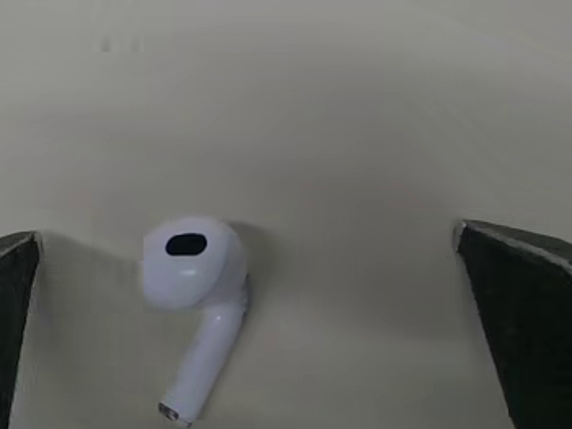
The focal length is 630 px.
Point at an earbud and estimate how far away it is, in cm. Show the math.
Position in the image: (193, 265)
Endpoints: (194, 217), (194, 420)
Span in the image = 420 − 217 = 203 px
True span ≈ 3.2 cm
Distance = focal length × true span ÷ span in the image = 630 × 3.2 ÷ 203 = 9.9 cm
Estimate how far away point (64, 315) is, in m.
0.107
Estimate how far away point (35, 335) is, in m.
0.106
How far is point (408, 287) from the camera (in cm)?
10.4
